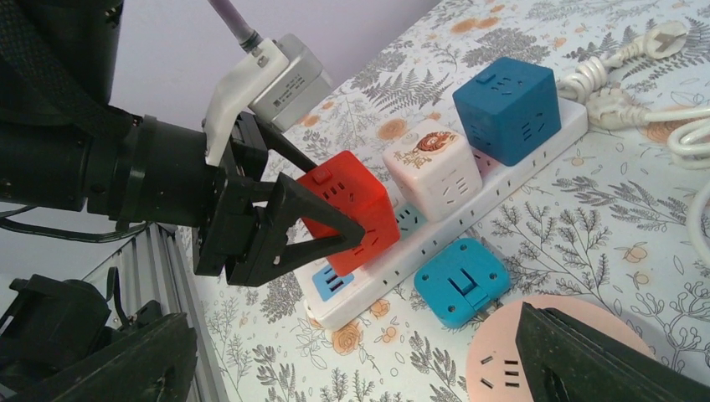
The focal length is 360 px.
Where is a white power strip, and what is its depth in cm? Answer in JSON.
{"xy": [343, 296], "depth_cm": 30.5}
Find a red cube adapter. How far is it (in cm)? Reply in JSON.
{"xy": [341, 180], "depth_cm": 25.8}
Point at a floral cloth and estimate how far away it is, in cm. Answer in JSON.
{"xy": [588, 234], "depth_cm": 27.1}
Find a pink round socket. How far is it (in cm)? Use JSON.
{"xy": [496, 383], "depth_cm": 21.2}
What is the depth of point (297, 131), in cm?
60.3
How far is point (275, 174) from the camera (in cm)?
54.5
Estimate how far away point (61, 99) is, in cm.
14.0
